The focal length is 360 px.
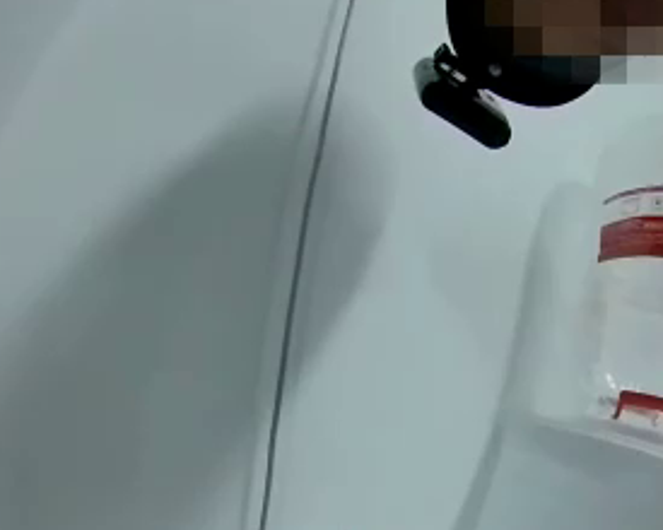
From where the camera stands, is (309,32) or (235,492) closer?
(235,492)

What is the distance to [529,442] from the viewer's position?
383mm

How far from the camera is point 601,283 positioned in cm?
47.8

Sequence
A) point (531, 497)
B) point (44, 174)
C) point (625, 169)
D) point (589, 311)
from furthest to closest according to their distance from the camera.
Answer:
point (589, 311), point (625, 169), point (531, 497), point (44, 174)

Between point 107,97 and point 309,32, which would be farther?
point 309,32

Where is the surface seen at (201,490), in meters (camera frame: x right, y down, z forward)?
(-0.120, 0.195, 0.272)

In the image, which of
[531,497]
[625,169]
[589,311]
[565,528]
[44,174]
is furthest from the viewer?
[589,311]

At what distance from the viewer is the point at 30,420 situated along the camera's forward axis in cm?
22.5

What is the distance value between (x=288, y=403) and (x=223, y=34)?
1.136 ft

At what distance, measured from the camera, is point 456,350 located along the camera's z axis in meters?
0.40

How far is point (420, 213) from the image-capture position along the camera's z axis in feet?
1.29

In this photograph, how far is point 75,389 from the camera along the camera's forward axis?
0.802 feet

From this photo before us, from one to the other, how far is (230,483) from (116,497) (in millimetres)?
102

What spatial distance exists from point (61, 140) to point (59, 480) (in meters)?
0.28

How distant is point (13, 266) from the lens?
0.779 feet

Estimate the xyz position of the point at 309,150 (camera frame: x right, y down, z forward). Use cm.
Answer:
(-2.0, -10.7, 34.7)

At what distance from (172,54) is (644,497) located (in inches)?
24.45

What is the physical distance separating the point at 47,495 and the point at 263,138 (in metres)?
0.36

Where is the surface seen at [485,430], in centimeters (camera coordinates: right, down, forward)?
(20.5, 20.9, 41.7)

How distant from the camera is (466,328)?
1.350 ft

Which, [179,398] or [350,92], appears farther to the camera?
[350,92]

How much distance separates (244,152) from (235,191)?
0.04 meters

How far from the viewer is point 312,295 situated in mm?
334
